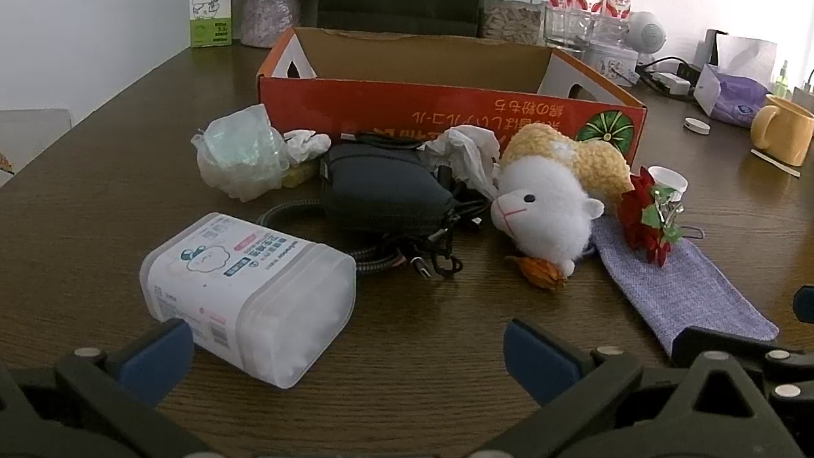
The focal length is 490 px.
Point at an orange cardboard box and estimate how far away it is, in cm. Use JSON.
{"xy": [405, 86], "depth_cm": 35.6}
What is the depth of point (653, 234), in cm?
26.6
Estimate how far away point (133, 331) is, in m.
0.225
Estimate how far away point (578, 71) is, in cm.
49.2
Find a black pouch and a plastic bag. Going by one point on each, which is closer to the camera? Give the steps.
Black pouch: pixel (376, 190), depth ≈ 25.8 cm
Plastic bag: pixel (241, 157), depth ≈ 30.4 cm
Compare the depths: 25.8 < 30.4
Closer: black pouch
